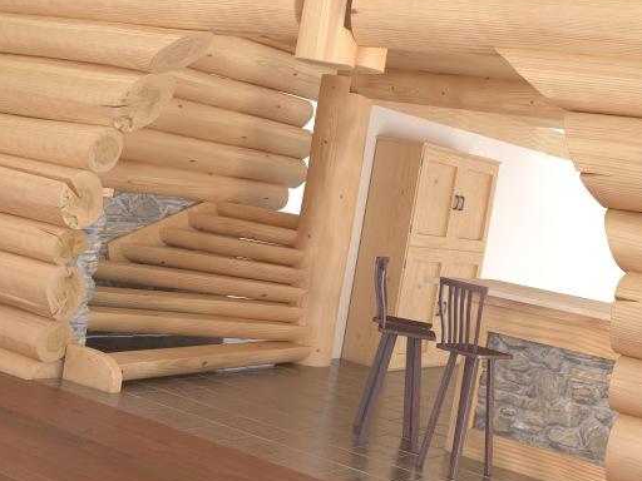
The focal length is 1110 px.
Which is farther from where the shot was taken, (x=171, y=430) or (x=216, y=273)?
(x=216, y=273)

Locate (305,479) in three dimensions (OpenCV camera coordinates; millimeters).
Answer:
(-95, 1476, 6934)

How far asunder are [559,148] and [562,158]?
0.19 metres

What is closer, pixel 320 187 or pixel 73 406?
pixel 73 406

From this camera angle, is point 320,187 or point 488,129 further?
point 488,129

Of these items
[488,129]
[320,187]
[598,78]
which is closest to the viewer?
[598,78]

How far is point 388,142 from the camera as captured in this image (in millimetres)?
11698

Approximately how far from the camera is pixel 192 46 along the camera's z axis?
26.2ft

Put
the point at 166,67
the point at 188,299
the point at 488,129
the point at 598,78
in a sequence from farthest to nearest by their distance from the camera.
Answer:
the point at 488,129, the point at 188,299, the point at 166,67, the point at 598,78

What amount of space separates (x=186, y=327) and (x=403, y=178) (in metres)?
2.99

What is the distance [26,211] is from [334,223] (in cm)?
345

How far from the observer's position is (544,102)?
9817 millimetres

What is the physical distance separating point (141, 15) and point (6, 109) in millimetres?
1667

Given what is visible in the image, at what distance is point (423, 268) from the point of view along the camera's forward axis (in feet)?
39.1

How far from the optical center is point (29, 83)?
8.78m

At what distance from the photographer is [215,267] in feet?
36.1

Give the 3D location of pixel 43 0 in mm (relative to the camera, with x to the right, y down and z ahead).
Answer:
(-2161, -1871, 8683)

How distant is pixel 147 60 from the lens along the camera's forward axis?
8.06 m

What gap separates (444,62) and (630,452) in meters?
4.69

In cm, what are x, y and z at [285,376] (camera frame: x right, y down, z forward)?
(-33, 125, 1033)

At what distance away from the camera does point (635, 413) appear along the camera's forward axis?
5.90m

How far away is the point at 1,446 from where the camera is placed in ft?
21.7

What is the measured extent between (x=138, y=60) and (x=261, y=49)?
12.6 feet
